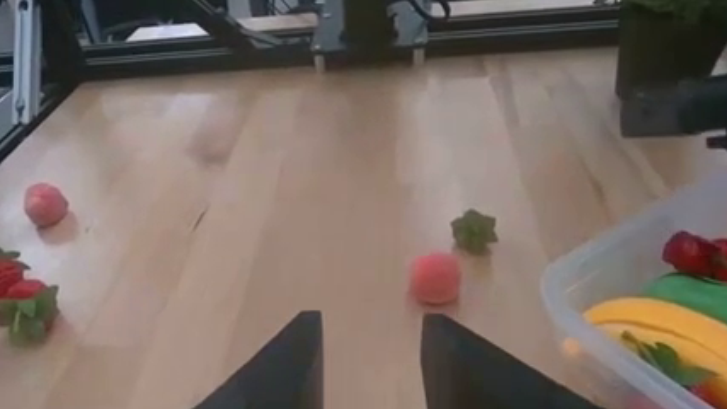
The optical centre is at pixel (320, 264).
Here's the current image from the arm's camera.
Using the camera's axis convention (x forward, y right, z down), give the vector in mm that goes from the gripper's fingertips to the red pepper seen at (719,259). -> [172, 198, -19]
